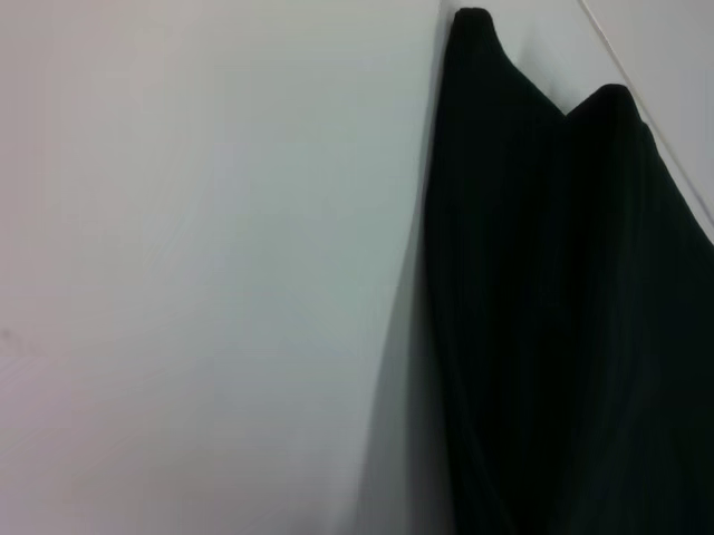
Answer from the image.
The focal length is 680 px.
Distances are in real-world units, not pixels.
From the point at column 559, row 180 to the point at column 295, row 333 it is 14 centimetres.
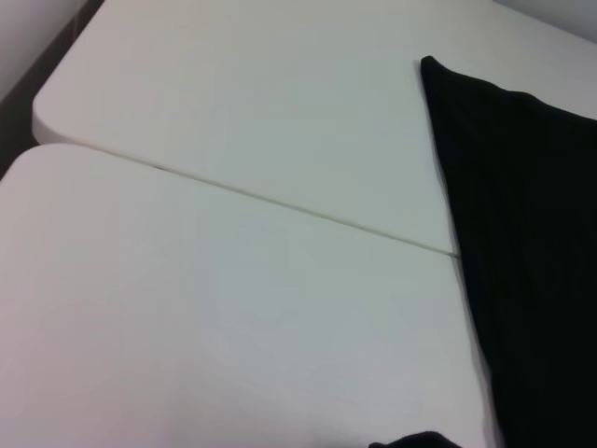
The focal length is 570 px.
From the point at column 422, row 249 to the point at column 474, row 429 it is 12 centimetres.
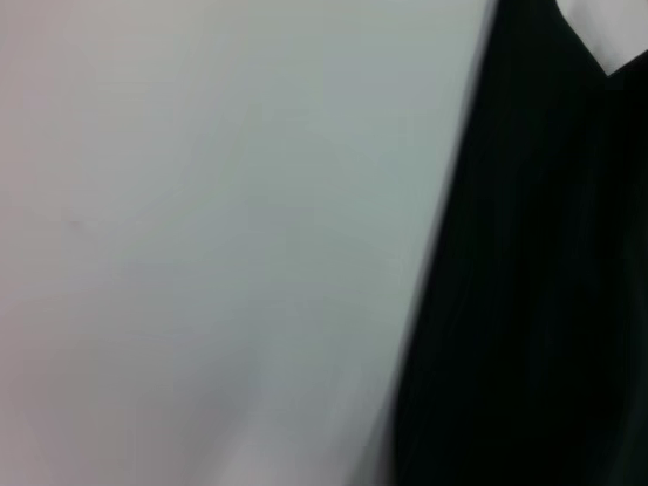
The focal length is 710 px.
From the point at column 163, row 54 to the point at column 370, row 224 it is 7 centimetres.
